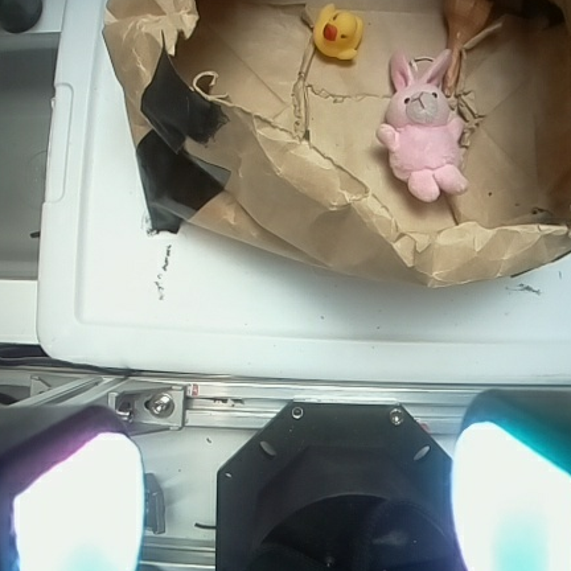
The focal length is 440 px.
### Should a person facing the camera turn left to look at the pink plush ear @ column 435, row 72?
yes

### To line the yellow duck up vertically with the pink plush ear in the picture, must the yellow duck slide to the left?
no

